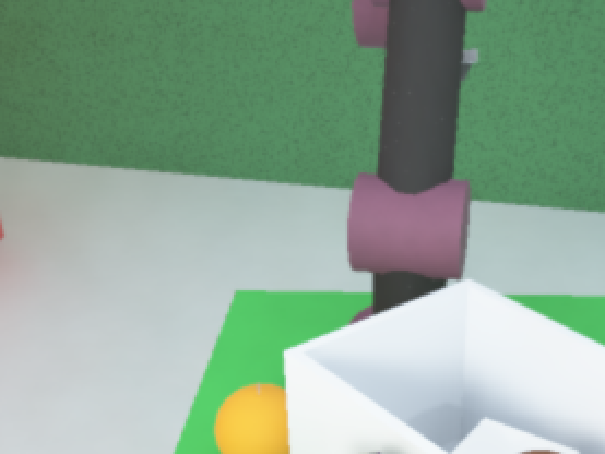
Measured from the camera, the surface at column 455, row 254 is 87.4 centimeters away.
The camera is separated from the surface at column 446, row 341 by 77.8 centimeters.
As far as I can tell, the surface at column 226, row 289 is 249.5 centimeters from the camera.
In the real scene, the surface at column 448, row 389 and the surface at column 446, row 341 are separated by 5.5 centimeters, point to point.
The direct distance between the surface at column 280, row 426 and the surface at column 226, row 289 works out to 173.2 centimeters.
